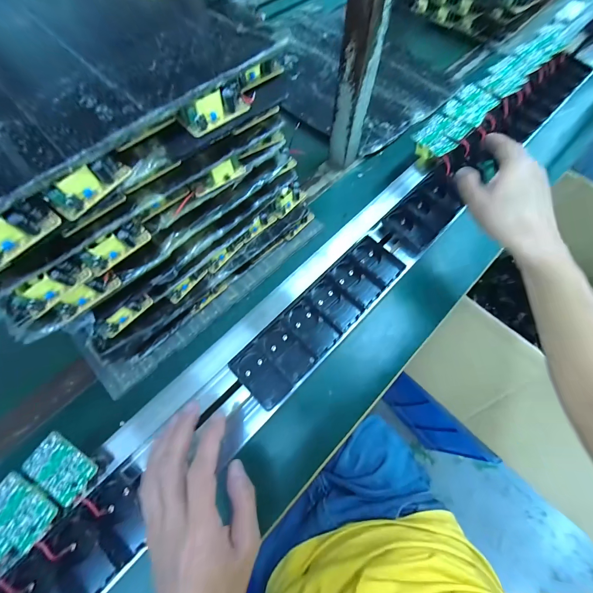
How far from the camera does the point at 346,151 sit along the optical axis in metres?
0.488

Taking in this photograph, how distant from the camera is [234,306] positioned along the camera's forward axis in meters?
0.426

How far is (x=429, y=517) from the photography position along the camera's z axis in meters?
0.416

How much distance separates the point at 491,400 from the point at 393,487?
0.225 m

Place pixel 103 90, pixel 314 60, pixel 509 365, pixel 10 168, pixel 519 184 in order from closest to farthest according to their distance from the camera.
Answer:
pixel 10 168, pixel 103 90, pixel 519 184, pixel 509 365, pixel 314 60

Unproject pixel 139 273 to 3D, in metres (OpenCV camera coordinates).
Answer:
(-0.176, -0.026, 0.311)

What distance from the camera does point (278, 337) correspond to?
0.352m

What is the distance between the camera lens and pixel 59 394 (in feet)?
1.230

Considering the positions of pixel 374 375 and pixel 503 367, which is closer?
pixel 374 375

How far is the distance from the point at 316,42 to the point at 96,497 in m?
0.958

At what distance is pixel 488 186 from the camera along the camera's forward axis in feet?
1.024

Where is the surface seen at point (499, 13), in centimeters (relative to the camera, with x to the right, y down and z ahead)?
(46.2, -64.6, 63.2)

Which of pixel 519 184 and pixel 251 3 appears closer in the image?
pixel 519 184

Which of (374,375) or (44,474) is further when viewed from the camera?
(374,375)

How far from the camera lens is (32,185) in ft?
0.648

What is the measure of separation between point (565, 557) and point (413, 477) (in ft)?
2.992

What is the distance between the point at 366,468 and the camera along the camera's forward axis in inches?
17.58

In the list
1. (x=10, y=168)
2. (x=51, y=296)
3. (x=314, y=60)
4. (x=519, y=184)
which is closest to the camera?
(x=10, y=168)

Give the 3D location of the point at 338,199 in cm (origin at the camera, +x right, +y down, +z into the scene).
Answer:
(7.6, -17.6, 50.4)

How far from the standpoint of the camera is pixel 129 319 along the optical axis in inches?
13.60

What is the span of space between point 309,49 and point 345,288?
66.2 centimetres

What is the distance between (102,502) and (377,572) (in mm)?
321

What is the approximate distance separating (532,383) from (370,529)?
0.332 m
